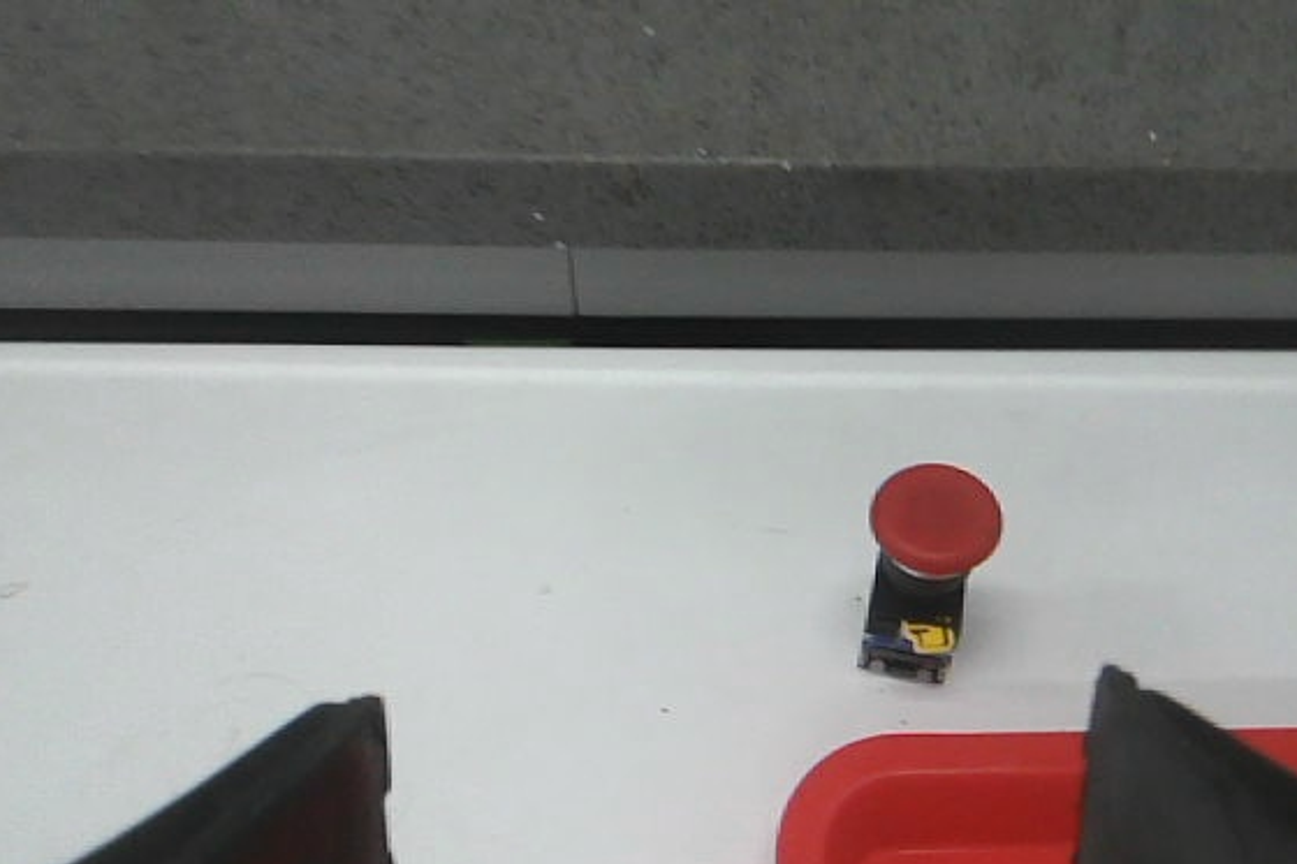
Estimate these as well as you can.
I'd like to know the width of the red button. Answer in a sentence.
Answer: The breadth of the red button is about 3.7 centimetres.
